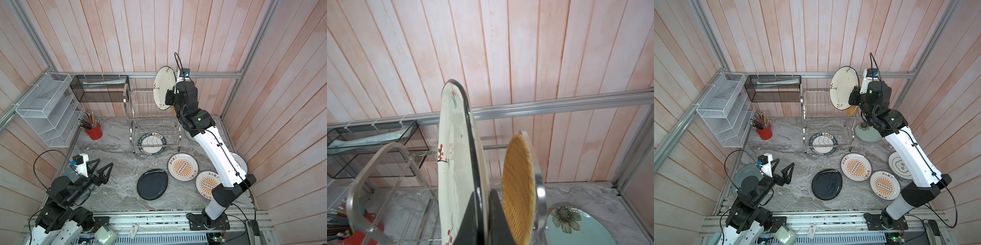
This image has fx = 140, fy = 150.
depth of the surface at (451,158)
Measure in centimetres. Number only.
19.1
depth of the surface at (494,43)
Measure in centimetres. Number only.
37.2
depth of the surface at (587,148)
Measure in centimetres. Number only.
54.9
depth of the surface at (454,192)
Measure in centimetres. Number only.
17.7
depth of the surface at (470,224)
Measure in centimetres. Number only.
6.2
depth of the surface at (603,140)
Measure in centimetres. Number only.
52.6
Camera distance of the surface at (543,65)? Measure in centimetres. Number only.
39.7
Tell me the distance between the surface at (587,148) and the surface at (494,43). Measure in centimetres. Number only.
50.0
